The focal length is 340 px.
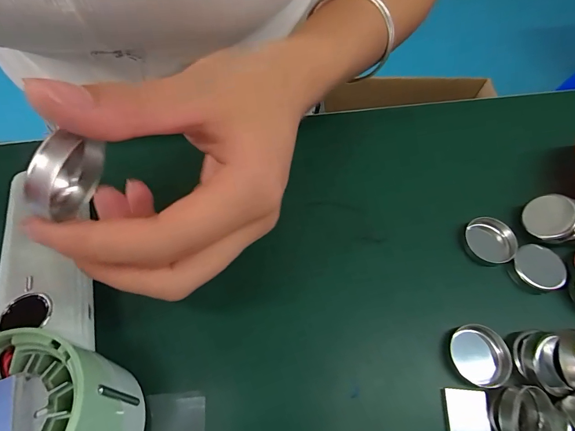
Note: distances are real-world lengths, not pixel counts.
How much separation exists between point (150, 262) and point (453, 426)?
239 millimetres

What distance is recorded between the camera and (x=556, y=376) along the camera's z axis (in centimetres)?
17.3

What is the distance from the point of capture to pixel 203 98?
0.13 metres

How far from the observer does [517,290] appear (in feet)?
0.67

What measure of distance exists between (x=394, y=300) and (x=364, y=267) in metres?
0.05

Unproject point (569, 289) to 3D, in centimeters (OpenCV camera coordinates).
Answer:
(16.9, 4.4, 19.9)

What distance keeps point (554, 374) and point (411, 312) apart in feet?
0.39

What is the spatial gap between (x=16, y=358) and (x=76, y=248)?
0.221ft

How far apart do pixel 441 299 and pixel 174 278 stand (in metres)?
0.22

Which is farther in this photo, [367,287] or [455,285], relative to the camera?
[367,287]

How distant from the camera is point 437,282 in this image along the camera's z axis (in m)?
0.27

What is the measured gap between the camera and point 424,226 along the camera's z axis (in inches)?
12.76

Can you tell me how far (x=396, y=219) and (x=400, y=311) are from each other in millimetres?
103

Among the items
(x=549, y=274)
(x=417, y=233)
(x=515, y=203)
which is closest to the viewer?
(x=549, y=274)

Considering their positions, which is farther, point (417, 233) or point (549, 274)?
point (417, 233)

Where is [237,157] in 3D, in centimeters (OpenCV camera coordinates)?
(-1.8, -2.1, 12.4)

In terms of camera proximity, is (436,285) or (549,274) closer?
(549,274)

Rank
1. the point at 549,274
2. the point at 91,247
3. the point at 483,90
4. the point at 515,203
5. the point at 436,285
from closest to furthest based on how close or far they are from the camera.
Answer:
the point at 91,247 < the point at 549,274 < the point at 515,203 < the point at 436,285 < the point at 483,90

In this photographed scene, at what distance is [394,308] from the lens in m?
0.30

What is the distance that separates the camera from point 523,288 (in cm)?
20.2

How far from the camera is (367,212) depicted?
1.289 feet

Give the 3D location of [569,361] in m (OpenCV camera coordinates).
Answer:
(0.143, 0.074, 0.169)

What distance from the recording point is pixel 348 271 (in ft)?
1.15
